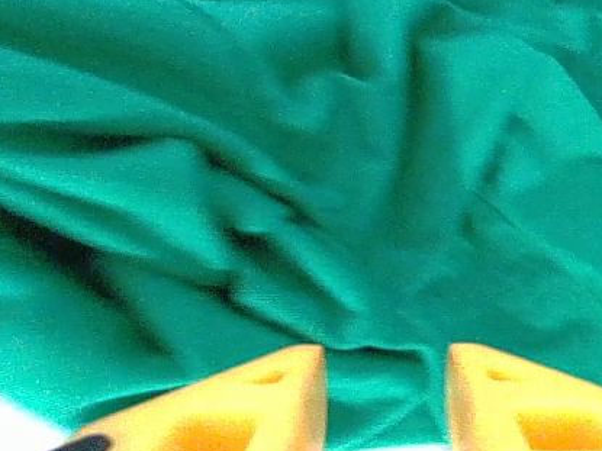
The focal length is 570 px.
Image-frame vertical shift to point the fingers at the t-shirt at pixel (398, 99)	up
end effector lateral offset to the t-shirt	right by 0.5 cm
